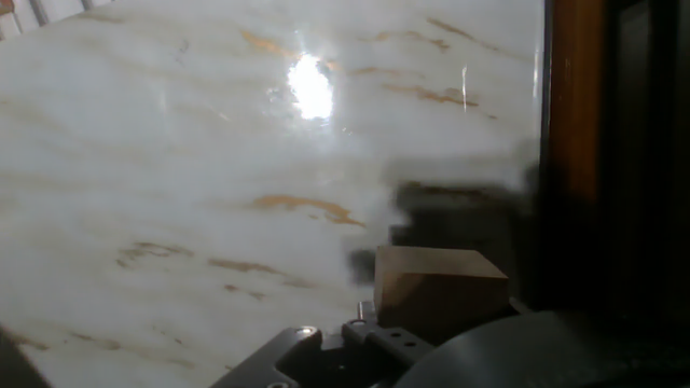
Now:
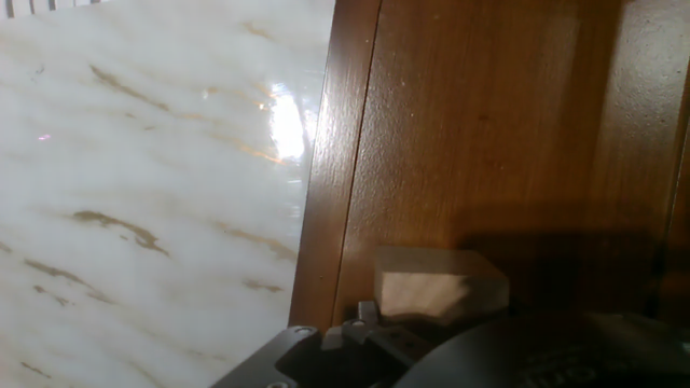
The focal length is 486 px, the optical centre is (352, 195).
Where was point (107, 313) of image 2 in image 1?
[308, 299]
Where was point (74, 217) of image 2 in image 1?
[256, 204]
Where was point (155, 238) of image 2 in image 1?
[347, 211]
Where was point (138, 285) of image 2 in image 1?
[336, 263]
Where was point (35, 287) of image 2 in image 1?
[225, 286]
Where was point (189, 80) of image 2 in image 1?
[356, 29]
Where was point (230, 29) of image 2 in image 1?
out of view
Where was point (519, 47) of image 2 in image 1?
out of view
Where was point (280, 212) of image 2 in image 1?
[477, 159]
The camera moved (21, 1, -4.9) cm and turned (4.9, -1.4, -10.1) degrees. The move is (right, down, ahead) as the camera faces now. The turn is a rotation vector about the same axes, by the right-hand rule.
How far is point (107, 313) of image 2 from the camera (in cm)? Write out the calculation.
Same point in image 1: (308, 299)
Lens distortion: small
Without the rotation = (308, 299) rotated by (-4.9, 1.4, 10.1) degrees = (297, 334)
Shift in x = 297 - 107 = 190 px
Pixels from centre = 297 - 352 = -55 px
Depth = (focal length * move right - pixels from centre * move ahead) / shift = (486 * 21 - (-55) * (-4.9)) / 190 = (10206 - 269.5) / 190 = 9936.5 / 190 = 52.3 cm
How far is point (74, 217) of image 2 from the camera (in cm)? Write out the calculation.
Same point in image 1: (256, 204)
Lens distortion: small
Without the rotation = (256, 204) rotated by (-4.9, 1.4, 10.1) degrees = (264, 229)
Shift in x = 264 - 74 = 190 px
Pixels from centre = 264 - 352 = -88 px
Depth = (focal length * move right - pixels from centre * move ahead) / shift = (486 * 21 - (-88) * (-4.9)) / 190 = (10206 - 431.2) / 190 = 9774.8 / 190 = 51.4 cm
